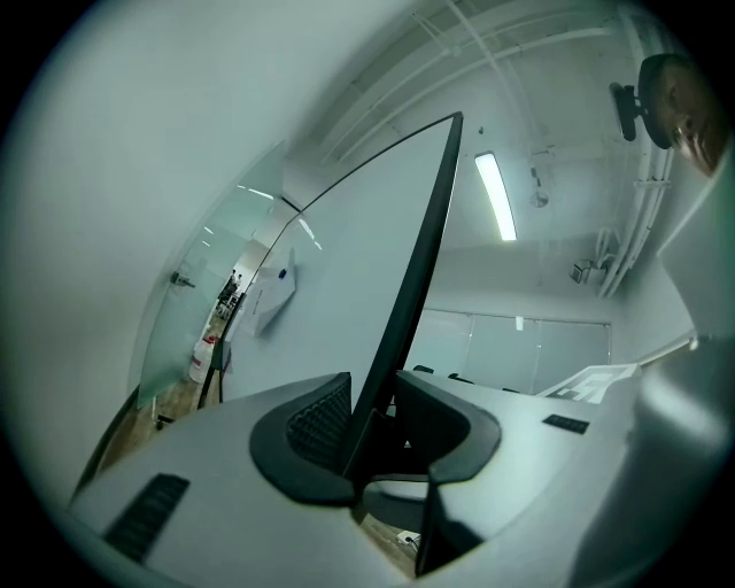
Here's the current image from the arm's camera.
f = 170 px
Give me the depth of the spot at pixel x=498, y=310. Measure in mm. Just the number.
2522
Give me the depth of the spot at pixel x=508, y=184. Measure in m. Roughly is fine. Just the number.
1.60
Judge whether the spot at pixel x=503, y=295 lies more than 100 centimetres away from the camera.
Yes.
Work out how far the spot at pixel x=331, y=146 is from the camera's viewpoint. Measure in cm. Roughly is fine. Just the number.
190
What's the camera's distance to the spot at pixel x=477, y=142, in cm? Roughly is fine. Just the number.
140
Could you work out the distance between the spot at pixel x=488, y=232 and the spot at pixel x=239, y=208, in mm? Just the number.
3288
